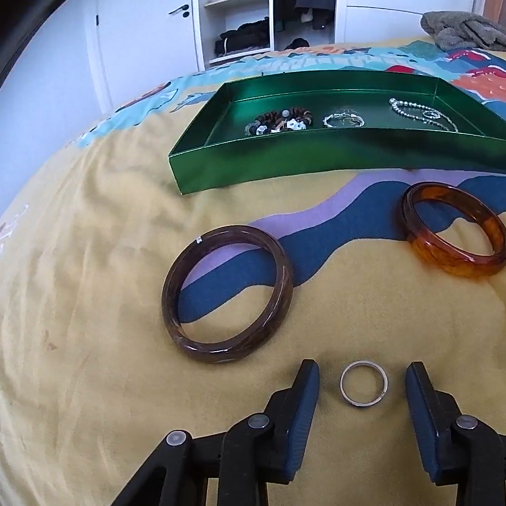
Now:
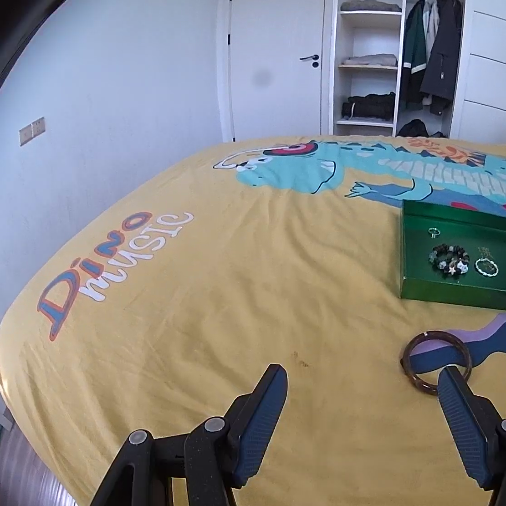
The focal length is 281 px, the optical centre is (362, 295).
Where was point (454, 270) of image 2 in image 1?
[279, 131]
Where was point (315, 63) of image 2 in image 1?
[186, 13]
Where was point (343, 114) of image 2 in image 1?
[216, 52]
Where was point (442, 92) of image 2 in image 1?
[320, 3]
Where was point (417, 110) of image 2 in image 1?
[299, 31]
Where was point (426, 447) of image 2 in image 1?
hidden
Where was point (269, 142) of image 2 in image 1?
[127, 100]
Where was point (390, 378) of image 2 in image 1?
[140, 342]
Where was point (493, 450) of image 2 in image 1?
on the gripper
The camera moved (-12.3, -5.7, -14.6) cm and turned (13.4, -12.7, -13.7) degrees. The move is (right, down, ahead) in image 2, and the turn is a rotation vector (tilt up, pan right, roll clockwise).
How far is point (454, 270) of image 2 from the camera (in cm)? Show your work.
Match in image 1: (279, 131)
Lens distortion: too large to triangulate
Depth ~ 38.7 cm
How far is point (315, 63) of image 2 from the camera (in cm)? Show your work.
Match in image 1: (186, 13)
Lens distortion: too large to triangulate
Depth ~ 157.3 cm
